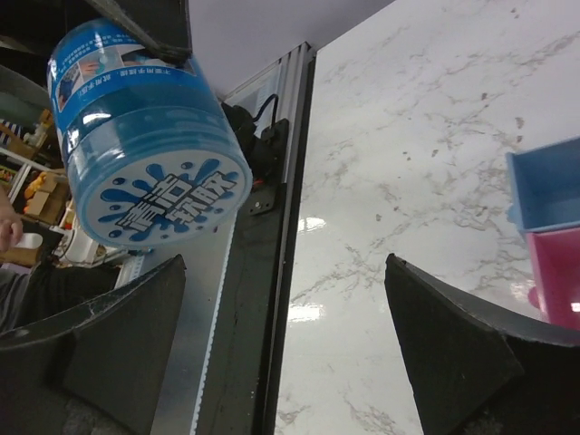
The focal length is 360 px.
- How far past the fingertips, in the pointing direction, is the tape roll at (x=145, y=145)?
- 0.5 cm
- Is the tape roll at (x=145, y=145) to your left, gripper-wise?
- yes
